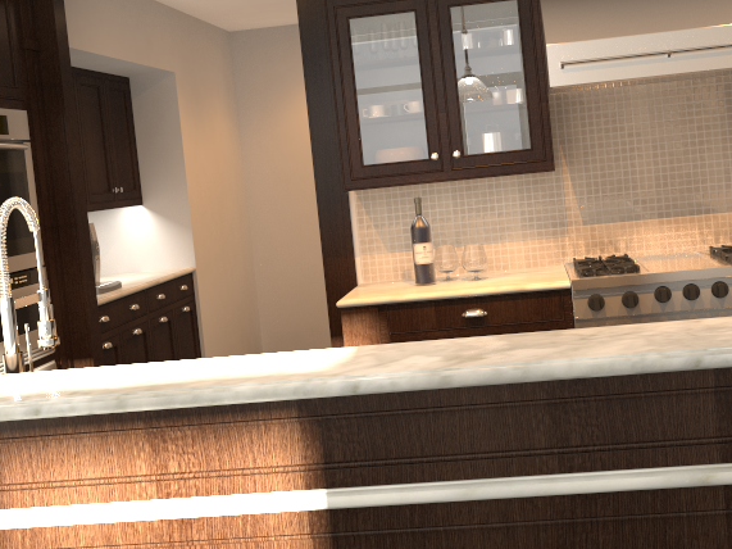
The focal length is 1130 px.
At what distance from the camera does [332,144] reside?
5.14 metres

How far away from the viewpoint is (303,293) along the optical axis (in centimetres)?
886

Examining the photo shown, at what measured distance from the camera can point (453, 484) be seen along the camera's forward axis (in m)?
1.84

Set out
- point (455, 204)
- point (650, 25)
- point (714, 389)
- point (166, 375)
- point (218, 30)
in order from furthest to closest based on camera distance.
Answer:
1. point (218, 30)
2. point (455, 204)
3. point (650, 25)
4. point (166, 375)
5. point (714, 389)

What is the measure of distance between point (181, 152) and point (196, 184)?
308 millimetres

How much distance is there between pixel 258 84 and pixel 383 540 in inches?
282

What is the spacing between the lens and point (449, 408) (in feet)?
6.02

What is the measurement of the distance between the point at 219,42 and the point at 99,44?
2526 millimetres

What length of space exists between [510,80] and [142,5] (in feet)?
9.47

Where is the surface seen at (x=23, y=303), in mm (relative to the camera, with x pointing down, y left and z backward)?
(61, 741, -2468)

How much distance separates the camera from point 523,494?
1.81 metres

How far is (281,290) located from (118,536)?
22.8ft

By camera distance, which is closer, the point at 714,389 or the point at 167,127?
the point at 714,389

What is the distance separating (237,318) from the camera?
828 cm

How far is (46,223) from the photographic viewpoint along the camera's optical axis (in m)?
5.23

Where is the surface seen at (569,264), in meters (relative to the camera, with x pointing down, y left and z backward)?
(-0.04, -0.91, -5.03)

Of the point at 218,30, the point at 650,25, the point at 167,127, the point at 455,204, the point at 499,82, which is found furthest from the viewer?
the point at 218,30

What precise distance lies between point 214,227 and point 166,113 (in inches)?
37.7

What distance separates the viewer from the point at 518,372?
1794mm

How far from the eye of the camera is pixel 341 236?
5180 millimetres

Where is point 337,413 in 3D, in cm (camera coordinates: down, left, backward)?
(23, 5, -186)

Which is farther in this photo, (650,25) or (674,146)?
(674,146)
